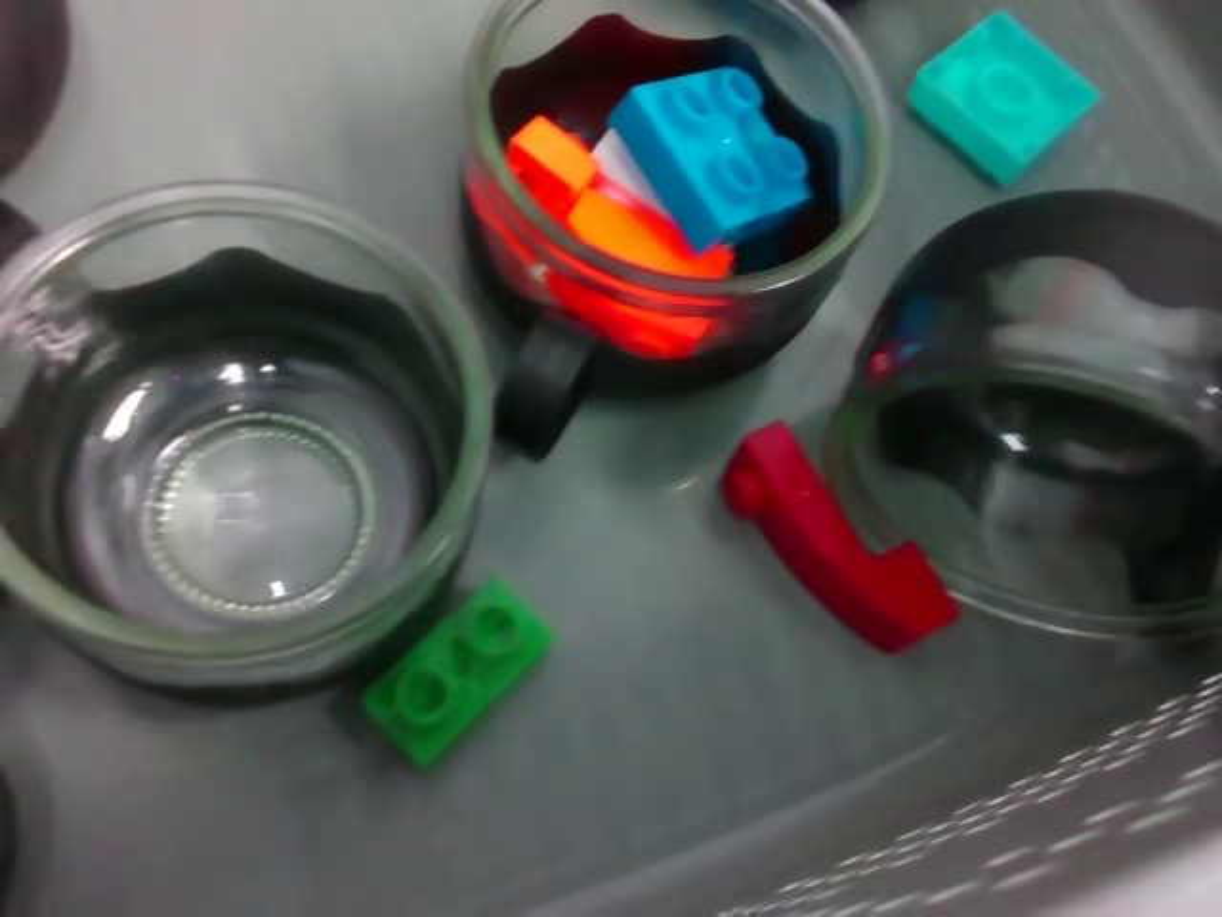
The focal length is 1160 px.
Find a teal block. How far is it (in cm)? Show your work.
Location: (1003, 92)
Endpoints: (946, 49), (1052, 143)
Size in the image = sqrt((1052 - 946)^2 + (143 - 49)^2) = 142 px
Physical size ≈ 3.3 cm
Distance from the camera = focal length * physical size / size in the image = 1160 * 3.3 / 142 = 27.0 cm
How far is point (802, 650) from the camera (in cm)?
22.2
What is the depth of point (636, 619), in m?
0.219
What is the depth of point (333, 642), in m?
0.166
